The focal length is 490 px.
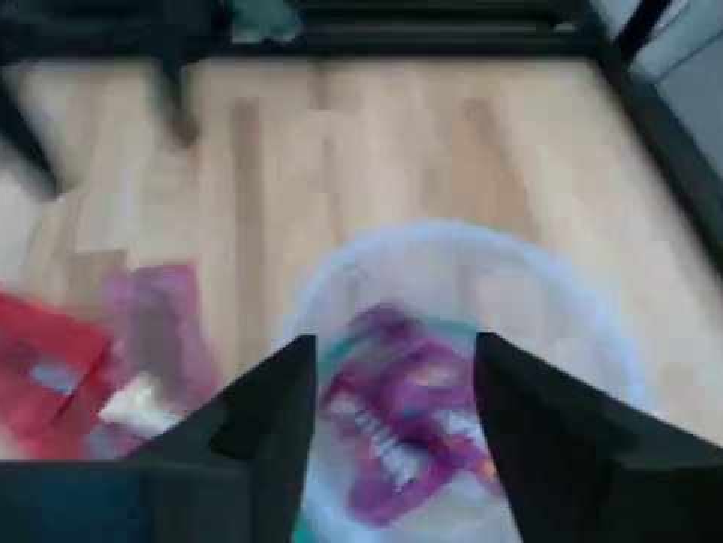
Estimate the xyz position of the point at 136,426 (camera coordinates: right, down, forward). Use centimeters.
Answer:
(-10.9, 7.5, 23.3)

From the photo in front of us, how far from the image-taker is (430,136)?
15.25 inches

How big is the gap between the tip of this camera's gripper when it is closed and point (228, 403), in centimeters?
4.8

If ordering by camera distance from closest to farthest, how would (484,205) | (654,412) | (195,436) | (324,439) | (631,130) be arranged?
1. (195,436)
2. (324,439)
3. (654,412)
4. (484,205)
5. (631,130)

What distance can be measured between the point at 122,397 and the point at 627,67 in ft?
1.572

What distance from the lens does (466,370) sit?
0.781 feet

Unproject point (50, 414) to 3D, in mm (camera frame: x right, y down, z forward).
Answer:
(-154, 71, 237)

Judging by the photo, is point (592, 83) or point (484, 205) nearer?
point (484, 205)

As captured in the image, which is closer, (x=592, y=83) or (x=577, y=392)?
(x=577, y=392)

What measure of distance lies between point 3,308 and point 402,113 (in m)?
0.307

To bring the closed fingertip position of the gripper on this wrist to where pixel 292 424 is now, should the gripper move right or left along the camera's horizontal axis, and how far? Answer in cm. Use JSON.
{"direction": "left", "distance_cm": 2.0}

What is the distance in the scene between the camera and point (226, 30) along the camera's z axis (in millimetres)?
403

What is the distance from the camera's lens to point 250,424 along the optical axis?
65mm

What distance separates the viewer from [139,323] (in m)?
0.274

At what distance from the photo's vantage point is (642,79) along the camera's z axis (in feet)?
1.424

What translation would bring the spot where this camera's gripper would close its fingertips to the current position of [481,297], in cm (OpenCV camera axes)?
(6.8, -0.2, 20.6)

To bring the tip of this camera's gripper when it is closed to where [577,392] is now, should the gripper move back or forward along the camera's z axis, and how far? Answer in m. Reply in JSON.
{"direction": "back", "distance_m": 0.034}

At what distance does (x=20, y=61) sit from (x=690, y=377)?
53.3 centimetres

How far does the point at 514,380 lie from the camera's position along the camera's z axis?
8.4 cm

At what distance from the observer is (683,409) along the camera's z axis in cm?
28.9

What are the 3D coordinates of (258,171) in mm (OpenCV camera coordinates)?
(-74, -72, 349)

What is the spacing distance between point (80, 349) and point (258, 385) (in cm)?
22.7

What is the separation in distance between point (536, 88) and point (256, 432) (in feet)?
1.466

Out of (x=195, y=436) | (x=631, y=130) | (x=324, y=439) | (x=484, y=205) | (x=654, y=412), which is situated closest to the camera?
(x=195, y=436)

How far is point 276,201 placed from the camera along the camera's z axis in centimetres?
33.7

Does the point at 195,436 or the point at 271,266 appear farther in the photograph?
the point at 271,266

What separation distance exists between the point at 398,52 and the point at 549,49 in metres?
0.142
